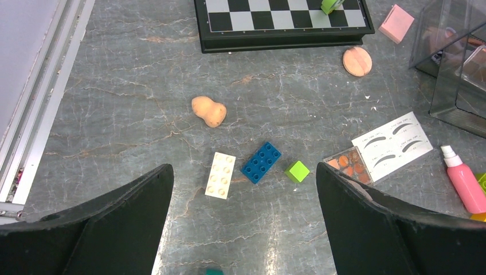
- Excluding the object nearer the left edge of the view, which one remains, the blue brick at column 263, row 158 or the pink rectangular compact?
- The pink rectangular compact
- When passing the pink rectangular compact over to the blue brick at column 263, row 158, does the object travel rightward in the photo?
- No
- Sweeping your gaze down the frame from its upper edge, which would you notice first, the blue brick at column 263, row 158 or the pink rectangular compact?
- The pink rectangular compact
